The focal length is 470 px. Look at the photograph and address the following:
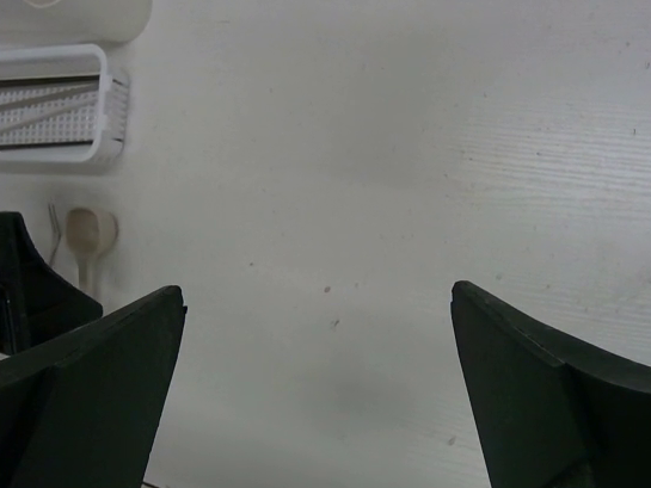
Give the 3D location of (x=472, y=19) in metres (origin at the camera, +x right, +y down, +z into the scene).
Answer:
(0.108, -0.165, 0.339)

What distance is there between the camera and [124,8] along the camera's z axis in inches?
16.30

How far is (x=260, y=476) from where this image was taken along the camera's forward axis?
0.394 metres

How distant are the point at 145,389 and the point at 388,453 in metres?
0.283

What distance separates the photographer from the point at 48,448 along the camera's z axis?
80 millimetres

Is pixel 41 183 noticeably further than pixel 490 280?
Yes

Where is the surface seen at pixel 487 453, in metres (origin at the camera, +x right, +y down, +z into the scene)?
(0.040, 0.052, 0.116)

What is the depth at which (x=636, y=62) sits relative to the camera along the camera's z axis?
0.991 feet

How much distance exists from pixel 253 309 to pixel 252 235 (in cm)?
6.2

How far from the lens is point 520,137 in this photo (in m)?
0.327

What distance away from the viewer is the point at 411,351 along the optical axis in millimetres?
352

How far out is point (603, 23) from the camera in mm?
309

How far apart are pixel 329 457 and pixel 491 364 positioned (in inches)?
11.77

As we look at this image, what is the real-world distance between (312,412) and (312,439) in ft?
0.071

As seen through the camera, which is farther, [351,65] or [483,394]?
[351,65]

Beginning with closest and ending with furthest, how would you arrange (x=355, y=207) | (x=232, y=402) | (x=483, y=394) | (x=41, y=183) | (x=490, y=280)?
1. (x=483, y=394)
2. (x=490, y=280)
3. (x=355, y=207)
4. (x=232, y=402)
5. (x=41, y=183)

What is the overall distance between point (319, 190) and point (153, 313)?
26.4 centimetres

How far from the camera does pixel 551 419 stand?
81 millimetres

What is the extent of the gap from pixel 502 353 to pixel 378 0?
0.338 metres

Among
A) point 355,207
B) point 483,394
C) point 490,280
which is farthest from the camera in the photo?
point 355,207

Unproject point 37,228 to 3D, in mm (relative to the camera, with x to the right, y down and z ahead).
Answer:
(-297, -16, 487)

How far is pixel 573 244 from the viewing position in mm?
314

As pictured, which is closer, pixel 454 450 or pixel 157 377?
pixel 157 377
